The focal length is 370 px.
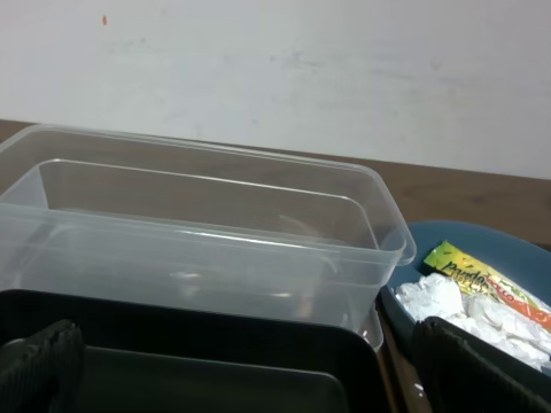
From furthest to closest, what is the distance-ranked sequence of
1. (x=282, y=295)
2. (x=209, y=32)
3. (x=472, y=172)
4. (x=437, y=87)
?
(x=472, y=172), (x=437, y=87), (x=209, y=32), (x=282, y=295)

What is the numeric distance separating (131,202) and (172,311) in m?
0.16

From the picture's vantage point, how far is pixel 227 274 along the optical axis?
25.4 centimetres

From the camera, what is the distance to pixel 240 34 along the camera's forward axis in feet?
1.72

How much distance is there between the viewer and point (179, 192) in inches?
14.21

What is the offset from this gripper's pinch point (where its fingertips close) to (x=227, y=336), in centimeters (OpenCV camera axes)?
(-2.5, 5.7, 16.2)

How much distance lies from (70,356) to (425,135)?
629 mm

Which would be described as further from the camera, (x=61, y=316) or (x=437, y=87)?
(x=437, y=87)

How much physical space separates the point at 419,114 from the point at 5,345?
59.8 centimetres

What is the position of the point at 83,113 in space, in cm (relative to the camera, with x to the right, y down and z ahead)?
(-30.5, -14.8, 56.6)

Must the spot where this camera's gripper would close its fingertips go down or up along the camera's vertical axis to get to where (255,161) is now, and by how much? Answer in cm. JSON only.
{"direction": "up", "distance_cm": 7.5}

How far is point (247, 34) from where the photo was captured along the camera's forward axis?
0.53 metres

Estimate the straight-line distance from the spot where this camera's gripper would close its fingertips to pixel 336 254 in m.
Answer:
0.15

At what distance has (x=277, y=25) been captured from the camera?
523 millimetres

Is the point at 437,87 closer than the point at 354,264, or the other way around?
the point at 354,264

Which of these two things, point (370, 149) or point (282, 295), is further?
point (370, 149)

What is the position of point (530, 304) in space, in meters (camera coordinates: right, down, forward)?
(0.227, 0.087, 0.348)

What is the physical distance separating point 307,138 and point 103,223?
43.7cm

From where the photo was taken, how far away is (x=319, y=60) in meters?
0.55

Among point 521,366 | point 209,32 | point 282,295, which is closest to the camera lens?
point 521,366

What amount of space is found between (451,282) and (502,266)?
0.08 m

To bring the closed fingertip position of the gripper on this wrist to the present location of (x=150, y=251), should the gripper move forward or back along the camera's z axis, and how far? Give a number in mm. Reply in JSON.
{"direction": "forward", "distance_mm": 146}

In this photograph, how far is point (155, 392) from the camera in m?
0.24

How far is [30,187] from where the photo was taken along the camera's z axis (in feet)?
1.02

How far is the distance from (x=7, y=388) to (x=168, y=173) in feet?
0.98

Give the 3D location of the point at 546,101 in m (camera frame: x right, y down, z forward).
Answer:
(0.417, -0.162, 0.605)

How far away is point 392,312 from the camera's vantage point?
11.82 inches
